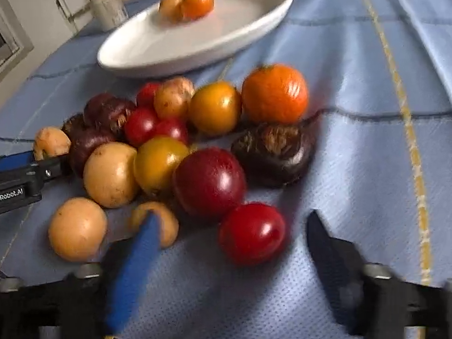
the red tomato at (252, 233) width:
33mm
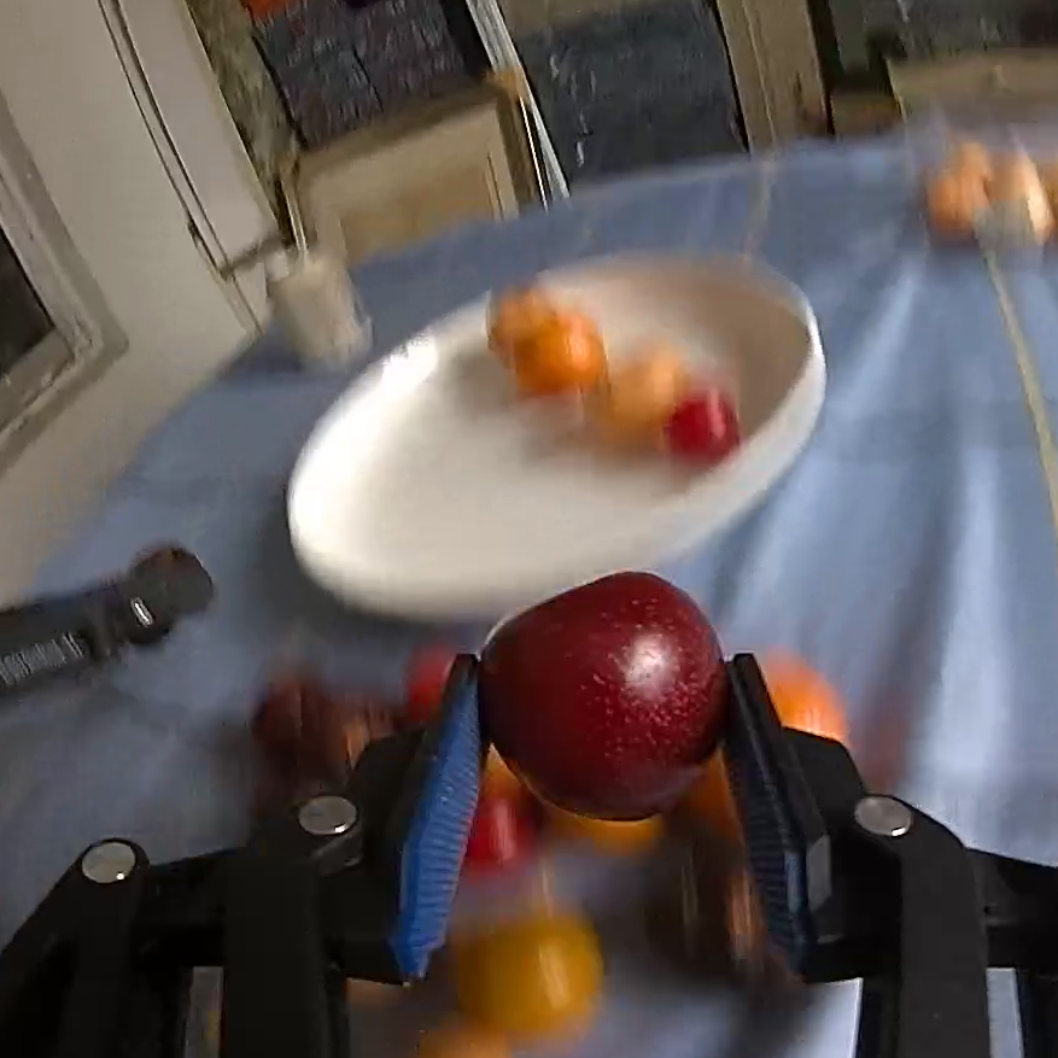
the dark red plum at (608, 695) width:
38mm
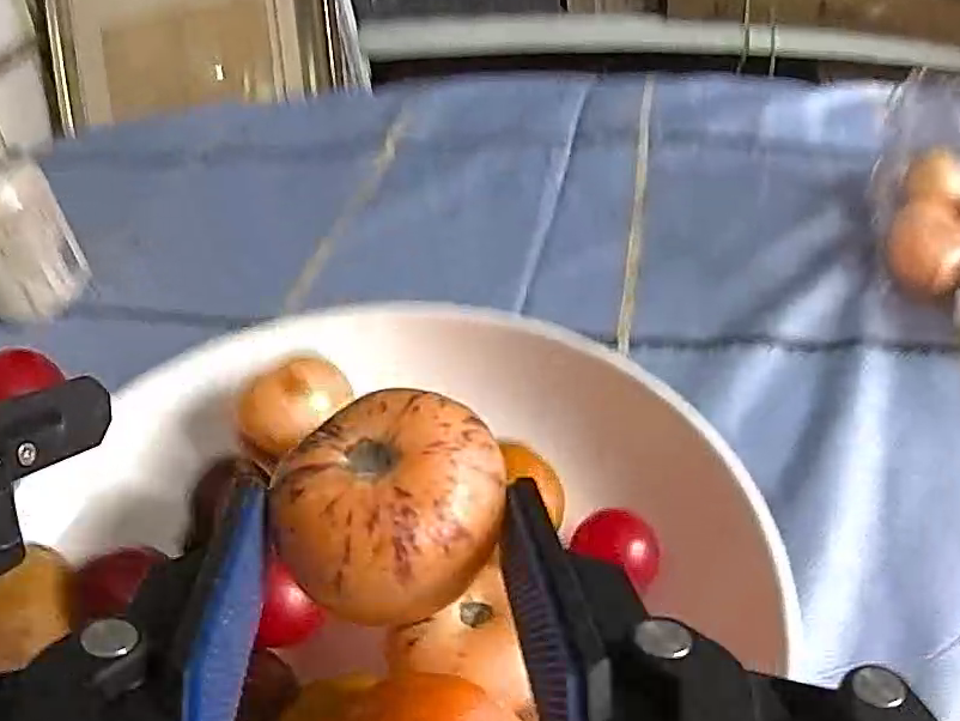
the streaked apple at (387, 503) width:
39mm
